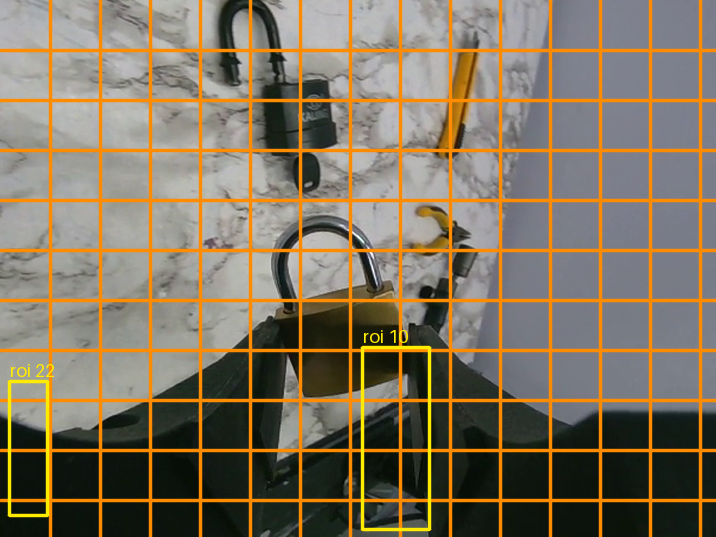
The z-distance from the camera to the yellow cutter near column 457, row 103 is 53.3 cm.
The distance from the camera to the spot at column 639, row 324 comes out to 70.1 cm.
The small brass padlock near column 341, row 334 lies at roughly 14.2 cm from the camera.
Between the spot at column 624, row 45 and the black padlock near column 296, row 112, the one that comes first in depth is the black padlock near column 296, row 112.
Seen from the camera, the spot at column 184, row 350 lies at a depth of 32.3 cm.
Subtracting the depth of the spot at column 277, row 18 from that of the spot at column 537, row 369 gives 47.2 cm.
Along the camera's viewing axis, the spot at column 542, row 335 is 78.5 cm out.
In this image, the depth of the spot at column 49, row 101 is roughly 22.6 cm.
